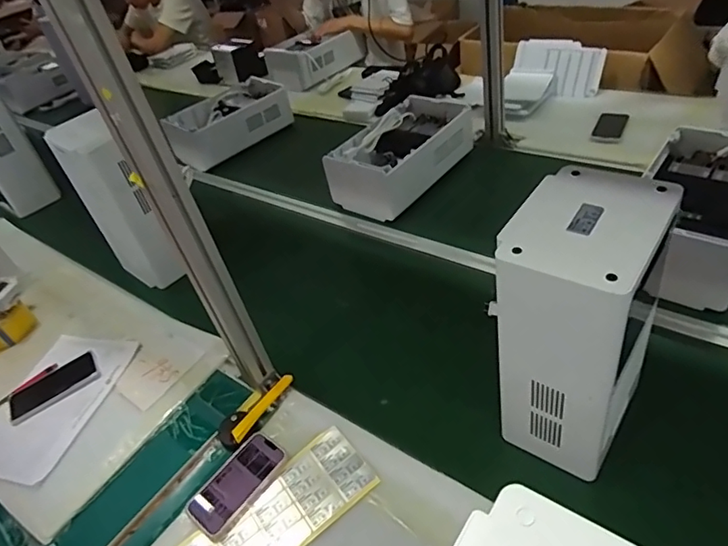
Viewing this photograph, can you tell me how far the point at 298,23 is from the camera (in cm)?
220.8

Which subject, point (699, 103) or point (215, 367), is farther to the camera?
point (699, 103)

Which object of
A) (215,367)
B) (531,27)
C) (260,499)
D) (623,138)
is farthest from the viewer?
(531,27)

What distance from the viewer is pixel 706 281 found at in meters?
0.823

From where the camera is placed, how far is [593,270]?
0.497 metres

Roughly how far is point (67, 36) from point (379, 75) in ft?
4.333

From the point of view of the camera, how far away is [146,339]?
1.030 m

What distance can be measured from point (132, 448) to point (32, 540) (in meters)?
0.173

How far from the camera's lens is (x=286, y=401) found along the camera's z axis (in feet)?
2.821

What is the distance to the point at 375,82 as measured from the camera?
169.7 cm

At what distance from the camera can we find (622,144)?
1253 millimetres

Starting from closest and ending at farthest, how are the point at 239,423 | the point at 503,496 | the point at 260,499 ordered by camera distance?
the point at 503,496
the point at 260,499
the point at 239,423

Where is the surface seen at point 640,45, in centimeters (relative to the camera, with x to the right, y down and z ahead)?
(85.9, -70.7, 160.0)

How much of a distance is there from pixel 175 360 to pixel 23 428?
28.0cm

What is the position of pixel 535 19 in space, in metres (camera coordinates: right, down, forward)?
(0.617, -0.910, 1.851)

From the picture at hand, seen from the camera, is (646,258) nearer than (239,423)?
Yes

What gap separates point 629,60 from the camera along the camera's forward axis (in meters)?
1.435

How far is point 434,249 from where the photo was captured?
1141 mm

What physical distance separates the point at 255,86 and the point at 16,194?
0.795 metres

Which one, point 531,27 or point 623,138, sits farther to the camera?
point 531,27

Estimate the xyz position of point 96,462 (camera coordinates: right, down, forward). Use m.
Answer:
(-0.430, 0.304, 0.844)

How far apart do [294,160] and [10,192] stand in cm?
86.0

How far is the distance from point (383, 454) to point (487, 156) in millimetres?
870
